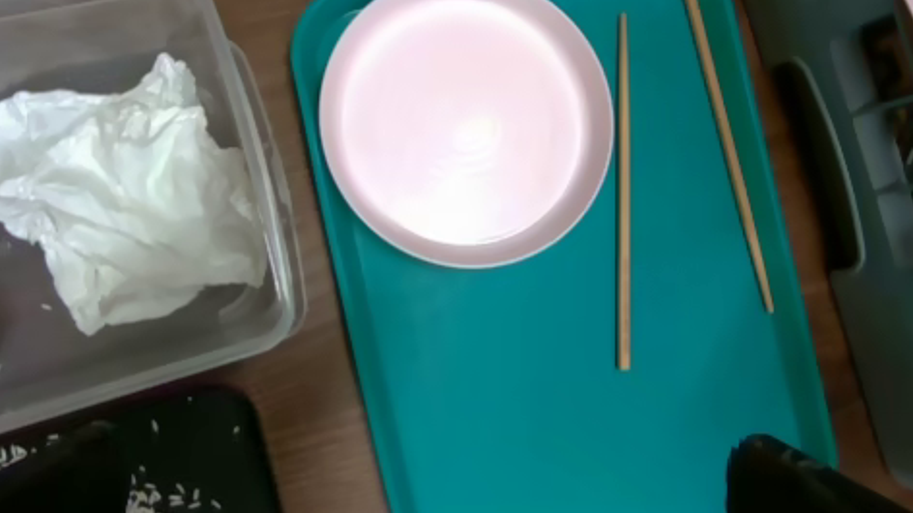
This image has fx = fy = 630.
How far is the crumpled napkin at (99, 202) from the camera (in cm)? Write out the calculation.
Real span ≈ 13.4 cm
Edges: (73, 91), (129, 323)
Span in pixels = √((129 − 73)² + (323 − 91)²) = 239 px
Depth = focal length × real span / span in pixels = 630 × 13.4 / 239 = 35.3 cm
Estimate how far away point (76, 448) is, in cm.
8.2
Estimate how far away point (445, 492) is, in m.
0.395
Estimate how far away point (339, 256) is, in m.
0.385
